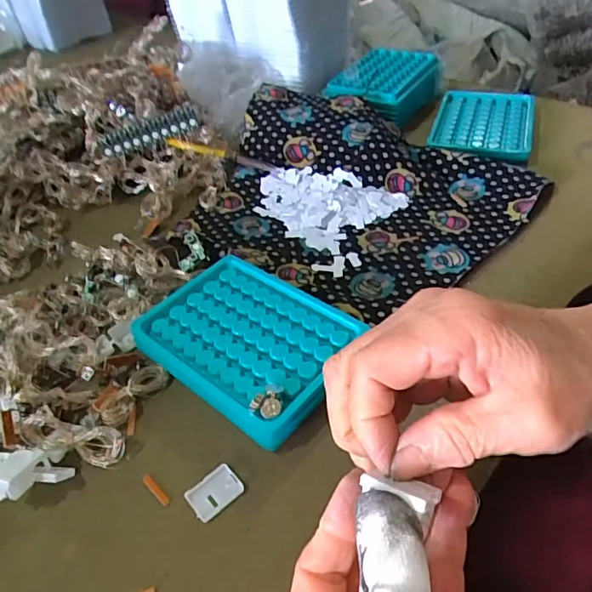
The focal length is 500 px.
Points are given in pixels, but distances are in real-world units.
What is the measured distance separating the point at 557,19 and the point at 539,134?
1161mm

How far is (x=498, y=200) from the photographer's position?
1.417 feet

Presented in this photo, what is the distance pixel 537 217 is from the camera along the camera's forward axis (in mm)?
417

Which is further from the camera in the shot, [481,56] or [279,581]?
[481,56]

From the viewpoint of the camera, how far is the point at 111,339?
351mm

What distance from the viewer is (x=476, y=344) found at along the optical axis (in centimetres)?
18.1

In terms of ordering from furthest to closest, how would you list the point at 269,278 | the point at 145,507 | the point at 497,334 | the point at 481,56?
the point at 481,56 > the point at 269,278 > the point at 145,507 > the point at 497,334

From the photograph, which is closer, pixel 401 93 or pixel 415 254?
pixel 415 254

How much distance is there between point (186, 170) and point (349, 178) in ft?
0.530

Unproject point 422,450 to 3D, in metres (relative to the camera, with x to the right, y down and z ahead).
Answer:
(0.049, 0.060, 0.193)

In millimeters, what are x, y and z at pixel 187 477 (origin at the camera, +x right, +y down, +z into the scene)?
(-60, 101, 278)

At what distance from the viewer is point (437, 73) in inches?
23.33

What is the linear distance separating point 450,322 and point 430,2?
6.208ft

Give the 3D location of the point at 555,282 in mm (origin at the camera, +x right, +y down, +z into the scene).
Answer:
(193, -10, 373)

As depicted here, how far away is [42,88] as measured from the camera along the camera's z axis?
19.80 inches

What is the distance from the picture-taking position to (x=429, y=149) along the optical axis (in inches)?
18.87

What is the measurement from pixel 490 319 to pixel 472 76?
1593 millimetres

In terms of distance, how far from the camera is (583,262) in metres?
0.387

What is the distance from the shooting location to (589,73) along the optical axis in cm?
139.7

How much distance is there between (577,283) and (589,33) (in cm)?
135.2

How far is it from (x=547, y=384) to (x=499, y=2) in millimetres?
1939

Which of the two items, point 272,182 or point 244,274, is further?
point 272,182

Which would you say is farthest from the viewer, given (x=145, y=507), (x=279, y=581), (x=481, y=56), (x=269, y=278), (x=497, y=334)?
(x=481, y=56)
